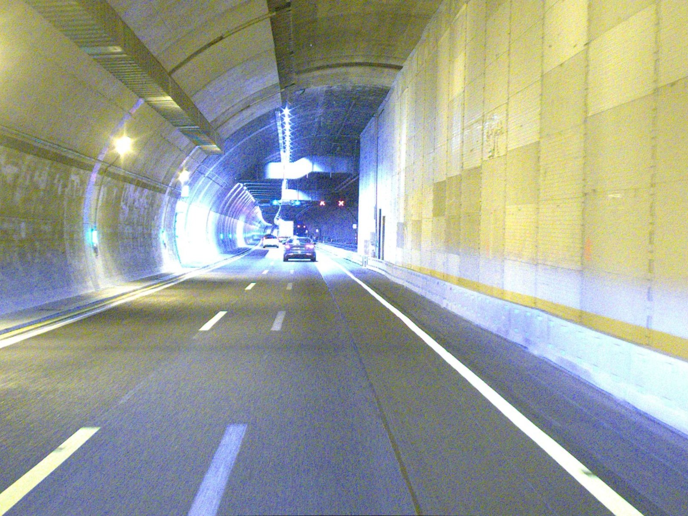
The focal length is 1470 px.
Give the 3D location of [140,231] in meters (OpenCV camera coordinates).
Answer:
(-6.42, -0.82, 46.48)

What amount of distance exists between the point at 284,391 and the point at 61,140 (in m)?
16.8

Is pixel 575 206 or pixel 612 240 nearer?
pixel 612 240

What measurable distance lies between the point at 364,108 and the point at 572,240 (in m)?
56.6

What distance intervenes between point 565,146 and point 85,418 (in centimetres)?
1218

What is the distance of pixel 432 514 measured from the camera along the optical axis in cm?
812

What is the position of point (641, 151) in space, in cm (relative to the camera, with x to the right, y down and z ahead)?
(346, -123, 1718)

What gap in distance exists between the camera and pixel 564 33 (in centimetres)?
2307

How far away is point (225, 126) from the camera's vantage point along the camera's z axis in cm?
5574

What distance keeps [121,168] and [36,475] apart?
101ft

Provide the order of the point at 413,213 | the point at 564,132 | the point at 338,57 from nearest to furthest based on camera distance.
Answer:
the point at 564,132, the point at 338,57, the point at 413,213

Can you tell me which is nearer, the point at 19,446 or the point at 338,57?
the point at 19,446

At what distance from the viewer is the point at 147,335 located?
73.4ft

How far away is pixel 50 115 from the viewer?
28.1 metres

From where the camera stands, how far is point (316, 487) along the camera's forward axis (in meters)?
8.95

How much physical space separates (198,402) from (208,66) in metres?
26.8

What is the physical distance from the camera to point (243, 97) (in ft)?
169

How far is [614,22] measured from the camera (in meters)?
19.1

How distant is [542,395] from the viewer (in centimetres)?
1430

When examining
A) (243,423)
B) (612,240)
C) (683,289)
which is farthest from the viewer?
(612,240)

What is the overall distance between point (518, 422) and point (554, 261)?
37.5 feet

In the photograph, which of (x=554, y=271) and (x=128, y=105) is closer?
(x=554, y=271)

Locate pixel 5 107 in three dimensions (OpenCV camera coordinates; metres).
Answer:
(-5.61, -2.48, 24.38)
